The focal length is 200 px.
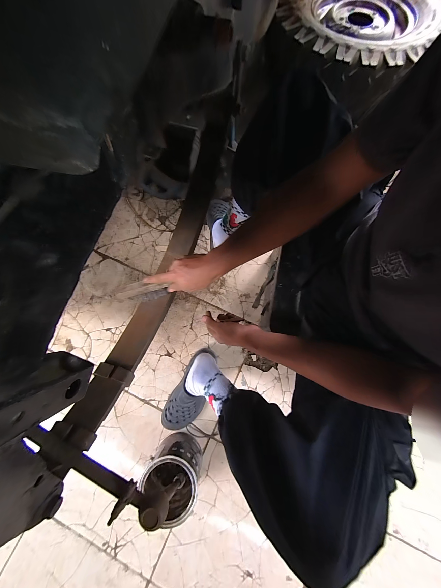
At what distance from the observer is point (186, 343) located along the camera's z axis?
0.749 m

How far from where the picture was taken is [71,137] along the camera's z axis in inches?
4.24

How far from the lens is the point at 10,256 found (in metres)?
0.152

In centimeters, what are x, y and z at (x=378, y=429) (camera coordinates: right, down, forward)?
(25.0, 21.4, 32.1)

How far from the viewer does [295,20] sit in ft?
2.634

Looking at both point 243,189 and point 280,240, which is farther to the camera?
point 243,189

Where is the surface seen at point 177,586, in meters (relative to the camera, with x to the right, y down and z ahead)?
(-0.125, 0.846, 0.586)

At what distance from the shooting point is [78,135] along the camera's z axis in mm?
109

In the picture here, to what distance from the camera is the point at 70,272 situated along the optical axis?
0.208m

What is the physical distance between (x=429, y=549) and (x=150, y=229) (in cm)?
135.6

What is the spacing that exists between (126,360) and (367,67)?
4.243 ft

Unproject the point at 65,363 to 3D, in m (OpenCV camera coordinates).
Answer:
(-0.224, 0.101, 0.292)

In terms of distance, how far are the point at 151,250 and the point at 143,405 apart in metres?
0.575

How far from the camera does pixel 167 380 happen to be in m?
0.723

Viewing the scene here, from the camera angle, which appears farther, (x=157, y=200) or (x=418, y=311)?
(x=157, y=200)

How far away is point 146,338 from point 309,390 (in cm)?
36.4

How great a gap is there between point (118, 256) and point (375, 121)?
2.736 ft

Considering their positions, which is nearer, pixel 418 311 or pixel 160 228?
pixel 418 311

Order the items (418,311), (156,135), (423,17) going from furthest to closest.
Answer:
1. (423,17)
2. (156,135)
3. (418,311)

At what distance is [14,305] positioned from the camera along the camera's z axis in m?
0.164

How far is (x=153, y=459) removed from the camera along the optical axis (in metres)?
0.552

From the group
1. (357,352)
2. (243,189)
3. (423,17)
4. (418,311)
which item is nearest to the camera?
(418,311)

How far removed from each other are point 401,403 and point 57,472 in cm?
50.2
